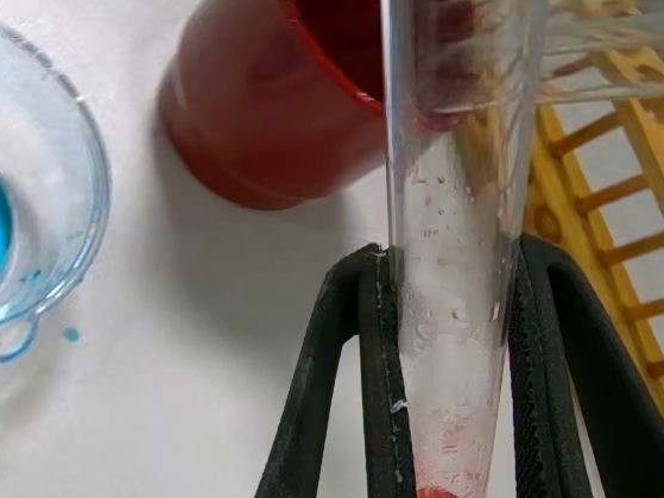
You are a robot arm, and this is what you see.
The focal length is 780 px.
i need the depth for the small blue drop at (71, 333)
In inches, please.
9.2 in
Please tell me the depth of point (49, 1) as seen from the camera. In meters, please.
0.265 m
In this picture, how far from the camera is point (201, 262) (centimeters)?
26.6 cm
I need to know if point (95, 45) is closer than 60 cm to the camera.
Yes
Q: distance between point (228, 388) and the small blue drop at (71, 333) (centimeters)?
5.3 cm
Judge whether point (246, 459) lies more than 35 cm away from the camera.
No
